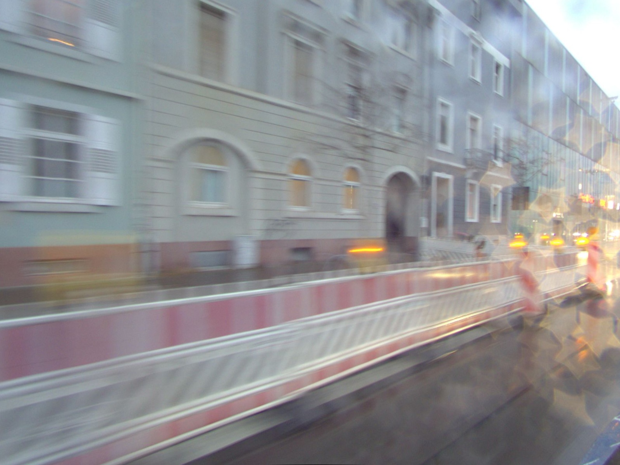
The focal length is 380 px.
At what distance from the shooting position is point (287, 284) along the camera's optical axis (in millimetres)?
9155

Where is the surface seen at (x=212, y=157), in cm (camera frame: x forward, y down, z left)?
(1161, -218, 291)

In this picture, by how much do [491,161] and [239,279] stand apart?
17849 mm

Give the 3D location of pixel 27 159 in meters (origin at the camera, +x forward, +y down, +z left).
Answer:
(8.26, -1.49, 5.97)

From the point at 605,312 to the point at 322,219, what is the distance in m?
8.46

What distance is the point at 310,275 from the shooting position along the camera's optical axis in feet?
29.7

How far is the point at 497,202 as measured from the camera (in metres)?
24.2

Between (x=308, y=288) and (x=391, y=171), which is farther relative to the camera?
(x=391, y=171)

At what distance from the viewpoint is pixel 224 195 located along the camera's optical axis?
11.6m

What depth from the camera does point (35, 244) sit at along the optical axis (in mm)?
8230

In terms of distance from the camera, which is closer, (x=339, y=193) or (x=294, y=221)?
(x=294, y=221)

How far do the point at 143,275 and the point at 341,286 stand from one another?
4887mm

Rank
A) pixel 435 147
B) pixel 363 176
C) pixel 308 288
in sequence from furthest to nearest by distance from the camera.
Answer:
pixel 435 147 > pixel 363 176 > pixel 308 288

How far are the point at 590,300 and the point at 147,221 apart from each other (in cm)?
1126

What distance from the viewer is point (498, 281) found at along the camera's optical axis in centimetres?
624

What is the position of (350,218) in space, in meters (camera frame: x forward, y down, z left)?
(14.77, -0.52, -1.54)

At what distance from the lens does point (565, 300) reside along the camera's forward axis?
9738 mm

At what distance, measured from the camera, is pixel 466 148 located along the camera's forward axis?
68.6 ft

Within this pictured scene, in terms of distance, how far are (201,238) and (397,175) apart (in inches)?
407

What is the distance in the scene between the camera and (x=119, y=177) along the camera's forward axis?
30.5 ft

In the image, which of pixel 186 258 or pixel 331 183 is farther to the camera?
pixel 331 183

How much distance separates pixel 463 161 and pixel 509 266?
51.7 feet

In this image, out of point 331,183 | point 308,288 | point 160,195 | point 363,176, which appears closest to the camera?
point 308,288
